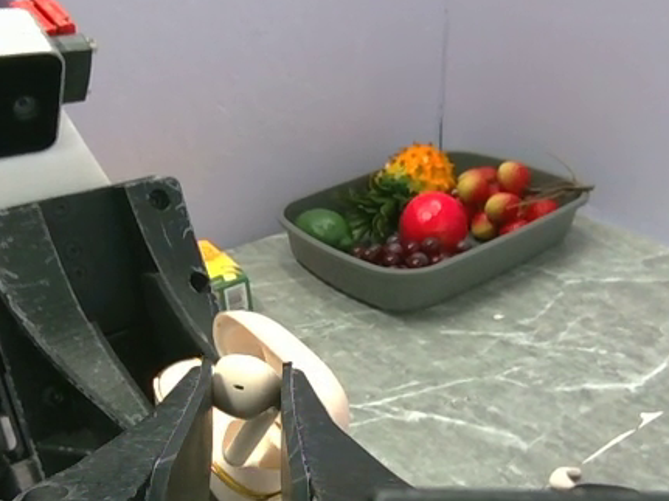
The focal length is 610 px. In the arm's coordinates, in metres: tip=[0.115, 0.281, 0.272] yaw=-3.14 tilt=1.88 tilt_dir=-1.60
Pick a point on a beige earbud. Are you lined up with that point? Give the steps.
Beige earbud: at (246, 382)
Where the gripper would land, going straight down: (247, 384)
Gap right in the picture ≈ 0.001 m
Gap up in the picture ≈ -0.007 m
Picture right, in the arm's axes = (cos(yaw), sin(yaw)) = (cos(-3.14), sin(-3.14)) = (-1.000, -0.002)
Picture up, in the arm's axes = (-sin(yaw), cos(yaw)) = (0.002, -1.000)
Move = gap right × picture right + gap up × picture up = 0.001 × (-1.000, -0.002) + (-0.007) × (0.002, -1.000) = (-0.001, 0.007) m
New position = tip + move = (0.115, 0.281) + (-0.001, 0.007) = (0.114, 0.288) m
Length of the move = √((-0.001)² + 0.007²) = 0.007 m
Lined up (within 0.02 m)? 0.007 < 0.02, so yes
